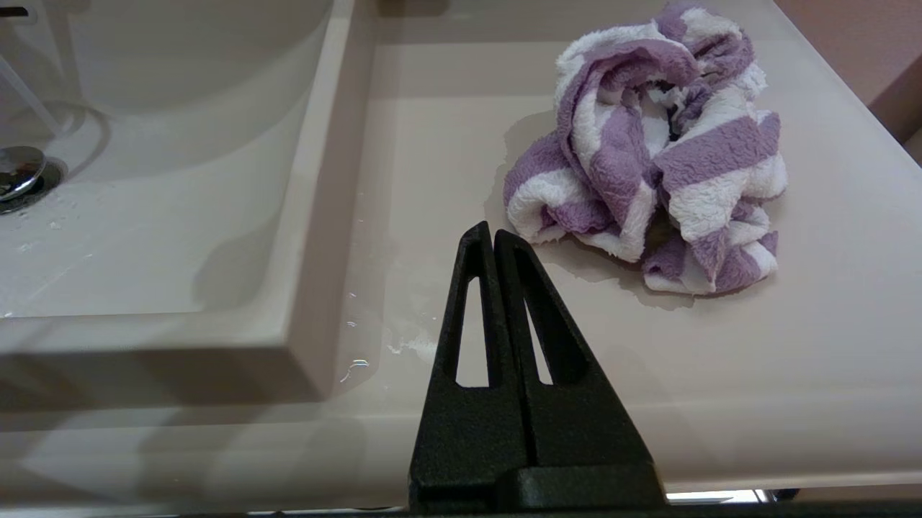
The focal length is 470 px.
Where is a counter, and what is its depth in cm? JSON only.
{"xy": [792, 345], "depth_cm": 22.3}
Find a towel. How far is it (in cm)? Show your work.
Pixel: (647, 158)
Opposite edges: (554, 101), (785, 190)
Apparent size = sqrt((785 - 554)^2 + (190 - 101)^2) = 248 px
Real size ≈ 13.6 cm
Depth = focal length * real size / apparent size = 470 * 13.6 / 248 = 25.8 cm
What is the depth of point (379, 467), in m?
0.202
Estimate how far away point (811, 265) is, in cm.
24.9
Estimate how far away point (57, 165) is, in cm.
38.5
